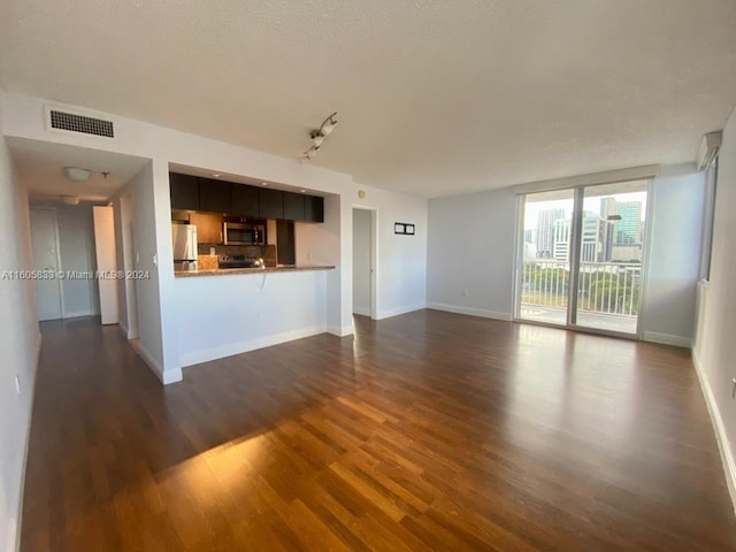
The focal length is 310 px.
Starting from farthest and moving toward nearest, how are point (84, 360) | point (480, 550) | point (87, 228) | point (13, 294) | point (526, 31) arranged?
point (87, 228), point (84, 360), point (13, 294), point (526, 31), point (480, 550)

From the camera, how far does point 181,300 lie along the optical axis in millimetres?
3426

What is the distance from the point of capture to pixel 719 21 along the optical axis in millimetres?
1531

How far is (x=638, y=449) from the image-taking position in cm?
205

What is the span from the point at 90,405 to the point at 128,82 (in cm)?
260

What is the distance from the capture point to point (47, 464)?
192 centimetres

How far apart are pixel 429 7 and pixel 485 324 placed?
487 centimetres

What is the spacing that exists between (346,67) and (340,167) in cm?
232

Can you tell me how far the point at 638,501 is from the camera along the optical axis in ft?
5.29

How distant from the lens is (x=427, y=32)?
5.29 feet

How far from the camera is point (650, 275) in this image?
4.33 metres

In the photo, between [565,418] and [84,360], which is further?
[84,360]

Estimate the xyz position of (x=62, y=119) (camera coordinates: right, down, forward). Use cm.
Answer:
(-235, -121, 235)

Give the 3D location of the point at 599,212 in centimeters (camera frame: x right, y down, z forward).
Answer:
(359, -99, 475)

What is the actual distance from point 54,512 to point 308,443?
1309 millimetres

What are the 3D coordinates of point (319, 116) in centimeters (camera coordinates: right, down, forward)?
(-42, -136, 262)

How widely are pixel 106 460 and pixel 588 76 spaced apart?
13.1 ft

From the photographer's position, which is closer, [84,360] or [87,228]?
[84,360]

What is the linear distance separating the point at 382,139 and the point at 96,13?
7.34ft

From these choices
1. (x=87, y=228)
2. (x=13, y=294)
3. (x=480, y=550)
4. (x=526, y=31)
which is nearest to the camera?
(x=480, y=550)

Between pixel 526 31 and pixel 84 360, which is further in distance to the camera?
pixel 84 360

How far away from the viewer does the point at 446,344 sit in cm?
432

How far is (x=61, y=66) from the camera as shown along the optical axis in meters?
1.89
